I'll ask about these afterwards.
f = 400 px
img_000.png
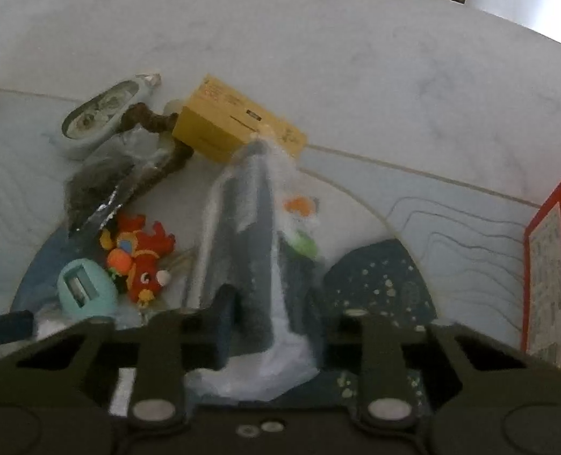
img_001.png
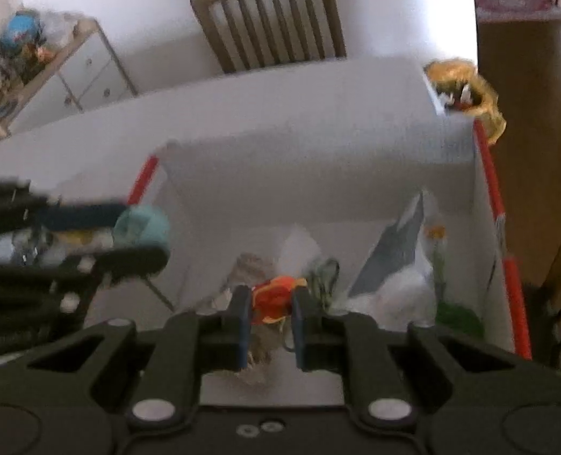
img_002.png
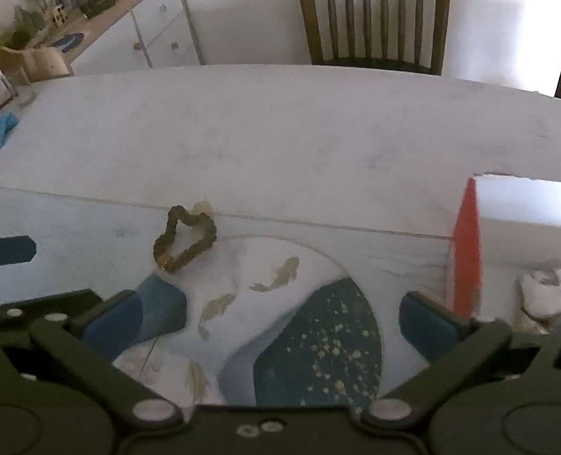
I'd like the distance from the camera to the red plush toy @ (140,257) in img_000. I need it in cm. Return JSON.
{"answer_cm": 20.4}

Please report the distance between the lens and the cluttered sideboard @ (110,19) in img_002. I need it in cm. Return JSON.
{"answer_cm": 85.9}

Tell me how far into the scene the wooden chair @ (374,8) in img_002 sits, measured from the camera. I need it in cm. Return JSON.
{"answer_cm": 105.3}

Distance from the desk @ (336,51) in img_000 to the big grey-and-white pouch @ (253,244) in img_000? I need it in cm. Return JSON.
{"answer_cm": 25.3}

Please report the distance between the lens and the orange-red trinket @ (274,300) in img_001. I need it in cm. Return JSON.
{"answer_cm": 13.1}

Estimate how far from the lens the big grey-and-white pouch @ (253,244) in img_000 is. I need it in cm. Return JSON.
{"answer_cm": 13.5}

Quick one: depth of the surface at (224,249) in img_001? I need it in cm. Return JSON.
{"answer_cm": 39.1}

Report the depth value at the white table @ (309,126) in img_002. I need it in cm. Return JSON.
{"answer_cm": 49.0}

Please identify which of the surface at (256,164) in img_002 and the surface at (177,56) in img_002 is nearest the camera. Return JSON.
{"answer": "surface at (256,164) in img_002"}

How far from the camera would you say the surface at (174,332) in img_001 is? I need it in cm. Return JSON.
{"answer_cm": 8.8}

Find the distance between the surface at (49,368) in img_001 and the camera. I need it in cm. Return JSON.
{"answer_cm": 7.0}

